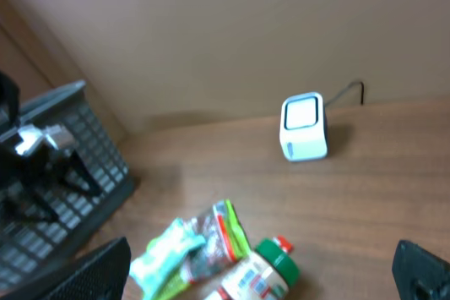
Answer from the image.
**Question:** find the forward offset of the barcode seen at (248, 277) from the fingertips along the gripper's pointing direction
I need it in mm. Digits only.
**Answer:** 160

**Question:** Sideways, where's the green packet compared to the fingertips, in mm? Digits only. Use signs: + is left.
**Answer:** 57

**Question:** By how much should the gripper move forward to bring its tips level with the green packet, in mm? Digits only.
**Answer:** 252

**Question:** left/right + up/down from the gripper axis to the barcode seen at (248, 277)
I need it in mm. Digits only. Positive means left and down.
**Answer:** (16, 199)

